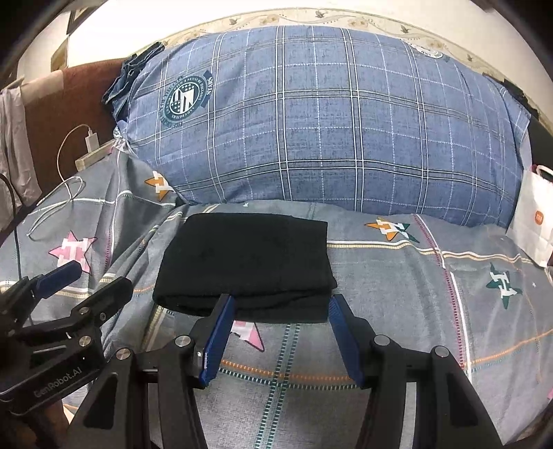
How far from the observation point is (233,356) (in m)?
0.20

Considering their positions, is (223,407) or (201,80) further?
(201,80)

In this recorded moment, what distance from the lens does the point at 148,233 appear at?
1.238 ft

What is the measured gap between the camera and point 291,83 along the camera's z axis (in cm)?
35.4

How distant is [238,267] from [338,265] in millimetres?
140

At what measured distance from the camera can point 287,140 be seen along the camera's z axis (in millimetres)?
400

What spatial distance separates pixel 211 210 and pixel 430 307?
1.470 ft

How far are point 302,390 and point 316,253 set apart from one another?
0.15 meters

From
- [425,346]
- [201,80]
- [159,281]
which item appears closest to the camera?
[425,346]

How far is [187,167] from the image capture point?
0.45m

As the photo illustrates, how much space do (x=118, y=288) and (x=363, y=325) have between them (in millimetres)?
146

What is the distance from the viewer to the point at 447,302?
0.22 metres

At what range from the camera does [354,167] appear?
0.40m

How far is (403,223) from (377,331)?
0.27 metres

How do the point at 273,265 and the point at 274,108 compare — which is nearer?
the point at 273,265

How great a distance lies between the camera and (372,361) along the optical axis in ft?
0.22

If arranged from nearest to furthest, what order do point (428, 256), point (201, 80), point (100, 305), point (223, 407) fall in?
point (100, 305)
point (223, 407)
point (428, 256)
point (201, 80)

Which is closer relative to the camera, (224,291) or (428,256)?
(224,291)

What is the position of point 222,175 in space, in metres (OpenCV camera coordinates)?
(-0.124, -0.155, 0.451)

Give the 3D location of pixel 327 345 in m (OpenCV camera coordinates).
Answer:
(0.052, 0.106, 0.202)

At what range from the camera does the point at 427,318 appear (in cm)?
20.3

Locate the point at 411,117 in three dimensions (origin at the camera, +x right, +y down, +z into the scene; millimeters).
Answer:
(287, -275, 331)

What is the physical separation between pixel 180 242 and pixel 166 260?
31 millimetres
